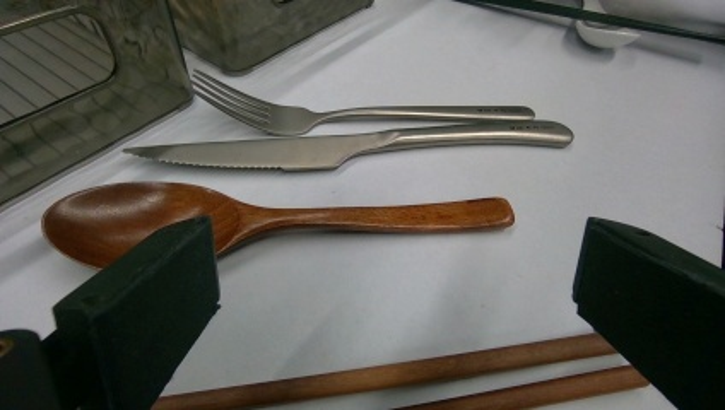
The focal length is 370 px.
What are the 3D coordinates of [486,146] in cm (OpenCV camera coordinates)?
(6.9, -3.2, 20.3)

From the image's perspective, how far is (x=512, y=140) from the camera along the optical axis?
0.20 m

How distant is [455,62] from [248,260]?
0.20m

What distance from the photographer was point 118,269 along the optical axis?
63 mm

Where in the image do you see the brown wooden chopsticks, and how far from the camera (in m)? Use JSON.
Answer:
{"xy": [400, 374], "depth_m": 0.122}

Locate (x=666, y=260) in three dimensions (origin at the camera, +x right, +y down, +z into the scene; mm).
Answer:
(55, 10, 66)

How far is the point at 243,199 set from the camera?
164 mm

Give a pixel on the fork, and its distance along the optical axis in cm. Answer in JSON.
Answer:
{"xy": [342, 111], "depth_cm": 20.2}

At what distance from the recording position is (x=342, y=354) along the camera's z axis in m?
0.13

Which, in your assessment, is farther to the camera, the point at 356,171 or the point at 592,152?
the point at 592,152

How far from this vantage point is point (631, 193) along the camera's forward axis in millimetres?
191

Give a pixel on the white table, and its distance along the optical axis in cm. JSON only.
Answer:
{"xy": [477, 282], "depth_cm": 14.9}

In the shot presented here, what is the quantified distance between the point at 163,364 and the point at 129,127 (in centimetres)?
14.9

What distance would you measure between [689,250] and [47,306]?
26.7cm

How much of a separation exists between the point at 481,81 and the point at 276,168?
15.3cm

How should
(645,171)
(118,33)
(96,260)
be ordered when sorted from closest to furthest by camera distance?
(96,260) < (118,33) < (645,171)

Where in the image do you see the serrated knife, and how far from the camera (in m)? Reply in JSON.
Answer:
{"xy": [359, 147], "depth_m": 0.186}

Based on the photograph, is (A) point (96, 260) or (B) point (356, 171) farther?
(B) point (356, 171)

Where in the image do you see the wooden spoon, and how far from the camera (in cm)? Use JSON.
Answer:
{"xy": [257, 219], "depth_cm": 14.6}

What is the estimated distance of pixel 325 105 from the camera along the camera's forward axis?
211 mm

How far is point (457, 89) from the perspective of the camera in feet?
0.77

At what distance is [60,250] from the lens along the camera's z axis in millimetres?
124
